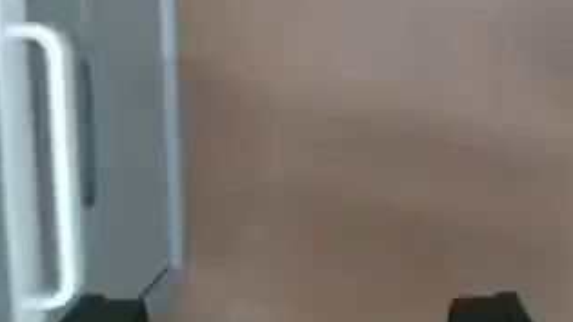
Q: Measure longest side of the white handle @ (11, 26). Reply in plain English.
A: The length of the white handle @ (11, 26) is about 16.9 centimeters.
Q: From where this photo was taken, how far away is the white handle @ (11, 26)? Reply in plain English.
A: The range from the camera to the white handle @ (11, 26) is 38.6 centimeters.
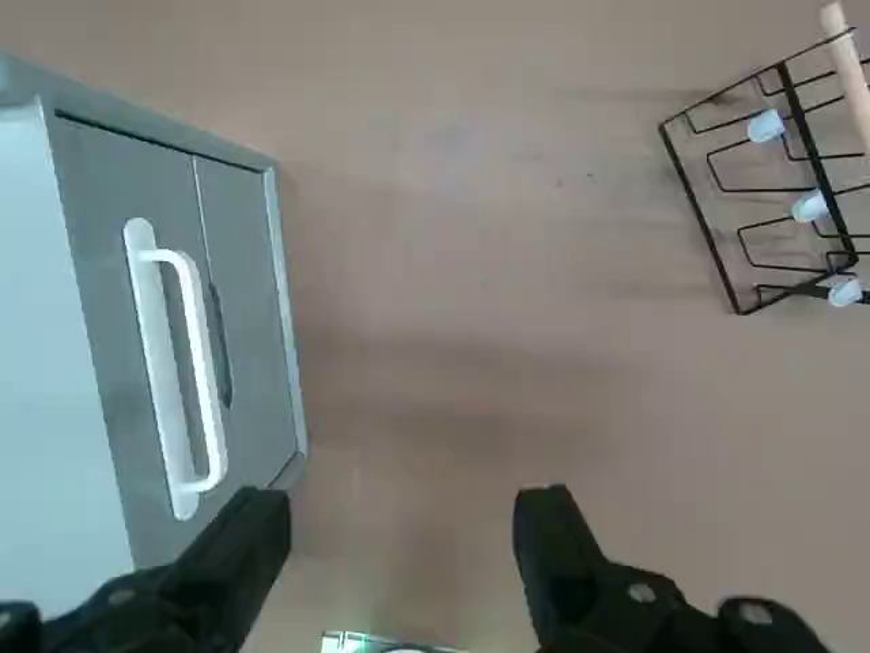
Q: Measure longest side of the handle @ (143, 252). Reply in plain English.
A: The length of the handle @ (143, 252) is about 16.6 centimeters.
Q: From where this photo was taken, how far away is the handle @ (143, 252)? Reply in plain English.
A: The range from the camera to the handle @ (143, 252) is 33.0 centimeters.
